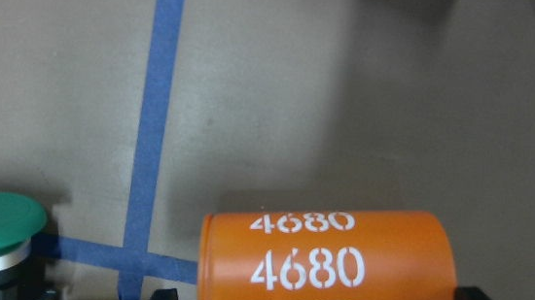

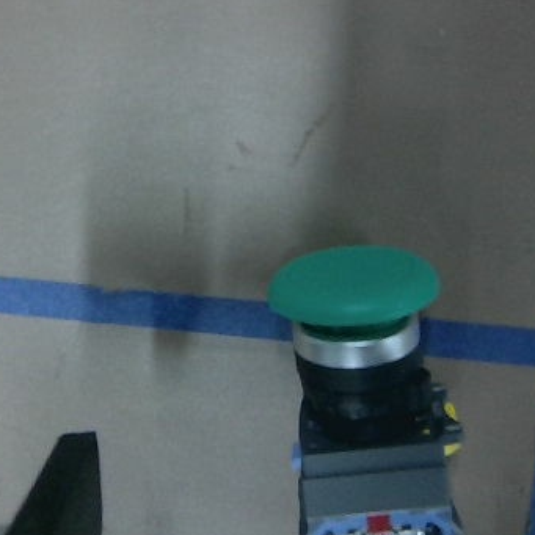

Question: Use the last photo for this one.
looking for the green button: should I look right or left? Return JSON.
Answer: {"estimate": "right"}

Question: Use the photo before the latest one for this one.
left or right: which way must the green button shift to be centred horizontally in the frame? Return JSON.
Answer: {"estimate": "right"}

